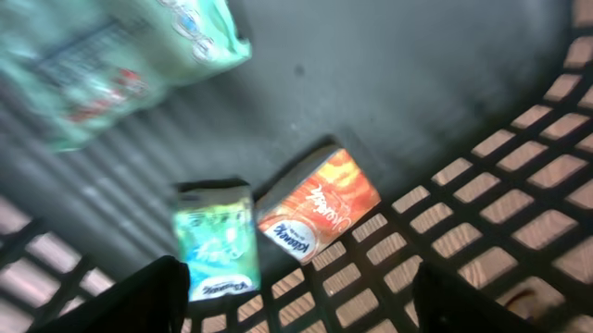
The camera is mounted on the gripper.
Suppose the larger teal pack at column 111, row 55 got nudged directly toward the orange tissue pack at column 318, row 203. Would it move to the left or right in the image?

right

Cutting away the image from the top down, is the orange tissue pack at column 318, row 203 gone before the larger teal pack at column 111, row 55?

no

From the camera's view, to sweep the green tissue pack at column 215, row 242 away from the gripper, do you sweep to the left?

yes

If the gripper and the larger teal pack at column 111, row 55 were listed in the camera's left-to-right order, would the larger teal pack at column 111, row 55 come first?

yes

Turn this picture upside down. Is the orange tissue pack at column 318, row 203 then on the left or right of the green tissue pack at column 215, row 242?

left

